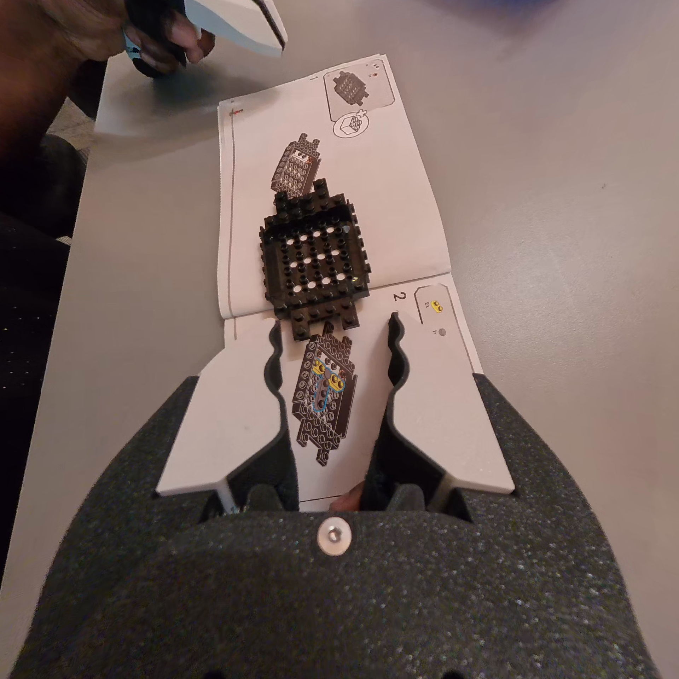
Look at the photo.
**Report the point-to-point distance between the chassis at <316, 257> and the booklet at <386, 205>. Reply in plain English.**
About 53 millimeters apart.

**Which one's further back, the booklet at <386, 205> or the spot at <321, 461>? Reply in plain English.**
Looks like the booklet at <386, 205>.

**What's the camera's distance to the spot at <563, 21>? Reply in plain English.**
The camera is 188 millimeters from the spot at <563, 21>.

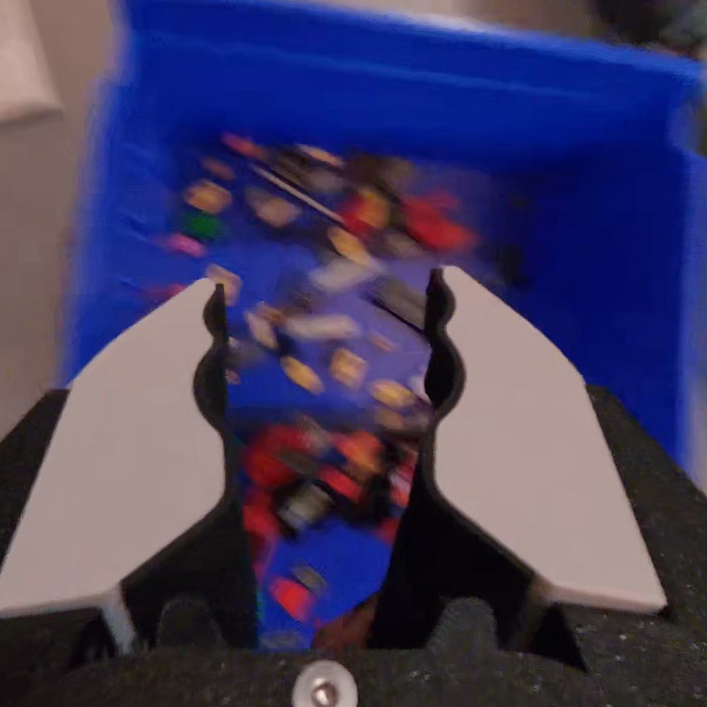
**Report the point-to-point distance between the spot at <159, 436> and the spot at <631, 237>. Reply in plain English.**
About 221 millimeters apart.

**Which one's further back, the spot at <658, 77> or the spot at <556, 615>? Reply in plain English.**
Looks like the spot at <658, 77>.

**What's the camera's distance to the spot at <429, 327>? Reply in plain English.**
The camera is 131 millimeters from the spot at <429, 327>.

